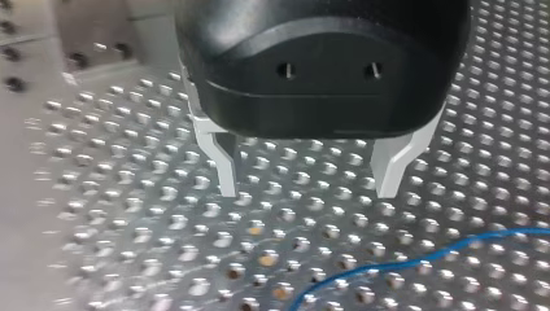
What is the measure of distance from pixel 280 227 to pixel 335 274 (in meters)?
0.041

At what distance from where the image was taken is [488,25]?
0.359 m

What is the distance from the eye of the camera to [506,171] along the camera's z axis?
0.273m

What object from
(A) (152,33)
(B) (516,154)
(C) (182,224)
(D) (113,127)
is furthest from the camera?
(A) (152,33)

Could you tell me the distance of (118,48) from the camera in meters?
0.288

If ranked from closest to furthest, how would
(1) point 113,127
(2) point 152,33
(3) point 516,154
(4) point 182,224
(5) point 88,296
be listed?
(5) point 88,296
(4) point 182,224
(1) point 113,127
(3) point 516,154
(2) point 152,33

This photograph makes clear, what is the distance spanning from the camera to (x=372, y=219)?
0.792 feet

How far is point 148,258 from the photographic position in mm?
213

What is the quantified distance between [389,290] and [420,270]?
24 millimetres

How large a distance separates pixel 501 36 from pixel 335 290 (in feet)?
0.930

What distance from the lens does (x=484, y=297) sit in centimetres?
22.4

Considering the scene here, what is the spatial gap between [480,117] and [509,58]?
0.085 m

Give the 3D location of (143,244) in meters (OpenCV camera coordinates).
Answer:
(-0.075, 0.042, 0.217)

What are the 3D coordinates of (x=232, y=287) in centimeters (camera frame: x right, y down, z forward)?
(-2.5, 6.4, 21.1)

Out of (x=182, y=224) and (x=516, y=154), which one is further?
(x=516, y=154)

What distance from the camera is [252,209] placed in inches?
9.29

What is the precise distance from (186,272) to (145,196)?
0.053 m

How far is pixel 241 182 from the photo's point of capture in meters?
0.245

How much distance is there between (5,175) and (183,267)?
119 millimetres

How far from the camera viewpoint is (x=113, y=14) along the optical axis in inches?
12.15

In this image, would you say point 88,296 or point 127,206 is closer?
point 88,296

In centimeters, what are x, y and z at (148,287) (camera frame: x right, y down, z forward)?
(-6.8, 6.2, 20.6)

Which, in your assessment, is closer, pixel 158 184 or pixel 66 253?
pixel 66 253
